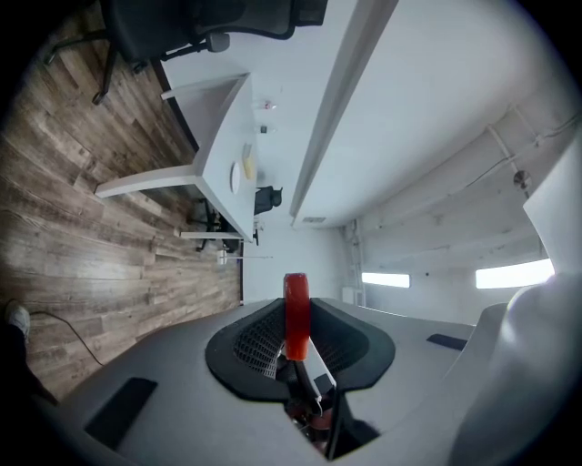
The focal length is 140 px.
How far off is point (x=367, y=199) from whoever took this picture? 2.33 metres.
is the camera less than 0.4 metres away from point (x=245, y=195)
True or false? False.
Does point (x=265, y=275) lie farther from the camera than point (x=287, y=315)? True or false? True.
i need the depth for point (x=275, y=296) 3.50 metres.
